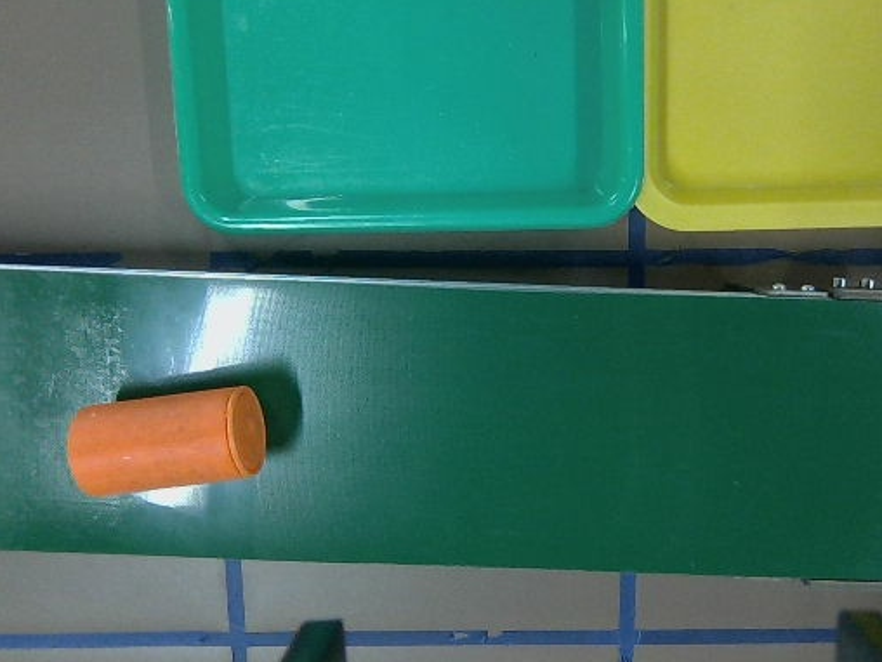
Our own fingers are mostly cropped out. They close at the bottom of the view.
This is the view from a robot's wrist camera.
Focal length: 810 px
how far in front of the tool tip is the plain orange cylinder, along the approach
Give it in inches.
8.9

Horizontally speaking, is the plain orange cylinder right of the tool tip?
Nope

